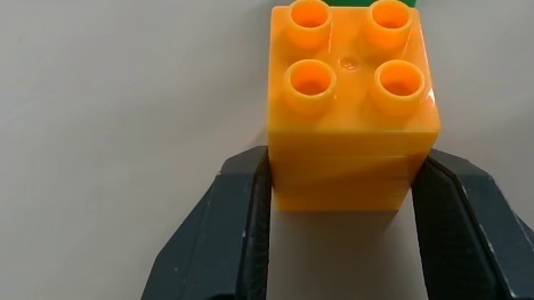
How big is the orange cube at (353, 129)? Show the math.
True size ≈ 4.7 cm
Opposite edges: (353, 7), (353, 210)
Size in pixels = 210 − 7 = 203 px
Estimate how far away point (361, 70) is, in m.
0.091
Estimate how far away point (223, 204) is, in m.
0.073
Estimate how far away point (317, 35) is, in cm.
9.0
